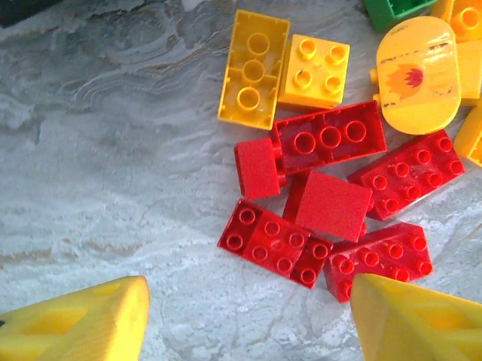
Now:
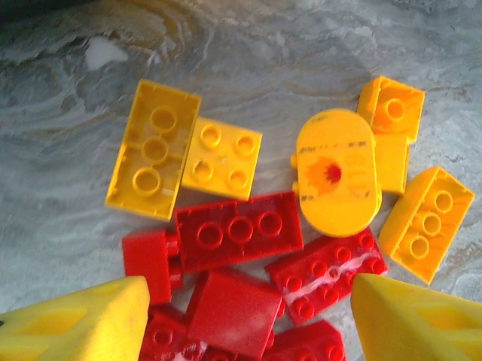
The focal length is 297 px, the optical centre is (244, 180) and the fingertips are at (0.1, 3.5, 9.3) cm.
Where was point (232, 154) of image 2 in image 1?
[326, 63]
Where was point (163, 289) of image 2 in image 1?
[273, 185]
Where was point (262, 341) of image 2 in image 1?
[357, 228]
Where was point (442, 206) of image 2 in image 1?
out of view
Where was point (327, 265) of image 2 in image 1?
[409, 166]
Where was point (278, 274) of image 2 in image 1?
[365, 175]
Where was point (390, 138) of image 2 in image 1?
[465, 46]
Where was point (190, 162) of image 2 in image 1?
[291, 72]
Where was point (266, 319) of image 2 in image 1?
[359, 209]
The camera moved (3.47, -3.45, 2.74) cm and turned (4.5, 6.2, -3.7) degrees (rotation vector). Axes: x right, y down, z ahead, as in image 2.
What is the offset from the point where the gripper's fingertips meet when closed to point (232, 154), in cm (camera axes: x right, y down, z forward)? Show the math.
Match in image 1: (326, 63)
Lens distortion: small
Corrected for the turn = (326, 63) rotated by (-4.5, -6.2, 3.7) degrees = (297, 96)
Shift in x = 297 − 232 = 65 px
Pixels from centre = 297 − 244 = 53 px
Depth = (focal length × move right − pixels from centre × move ahead) ÷ shift = (297 × 3.47 − 53 × 2.74) ÷ 65 = (1030.59 − 145.22) ÷ 65 = 885.37 ÷ 65 = 13.6 cm
Right of the camera = (x − centre x) × depth ÷ focal length = (232 − 244) × 13.6 ÷ 297 = -0.5 cm
Down from the camera = (y − centre y) × depth ÷ focal length = (154 − 180) × 13.6 ÷ 297 = -1.2 cm
From the fingertips = (right, down, depth) − fingertips = (-0.5, -1.2, 13.6) − (0.1, 3.5, 9.3) = (-0.6, -4.7, 4.3) cm
Is that point where the fingertips would close? no
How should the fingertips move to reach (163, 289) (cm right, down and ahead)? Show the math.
Match in image 1: (273, 185)
Lens distortion: small
Corrected for the turn = (273, 185) rotated by (-4.5, -6.2, 3.7) degrees = (240, 209)
Shift in y = 209 − 289 = -80 px
Pixels from centre = 209 − 180 = 29 px
Depth = (focal length × move down − pixels from centre × move ahead) ÷ shift = (297 × (-3.45) − 29 × 2.74) ÷ (-80) = (-1024.65 − 79.46) ÷ (-80) = -1104.11 ÷ (-80) = 13.8 cm
Right of the camera = (x − centre x) × depth ÷ focal length = (163 − 244) × 13.8 ÷ 297 = -3.8 cm
Down from the camera = (y − centre y) × depth ÷ focal length = (289 − 180) × 13.8 ÷ 297 = 5.1 cm
From the fingertips = (right, down, depth) − fingertips = (-3.8, 5.1, 13.8) − (0.1, 3.5, 9.3) = (-3.9, 1.6, 4.5) cm
Is that point where the fingertips would close? no
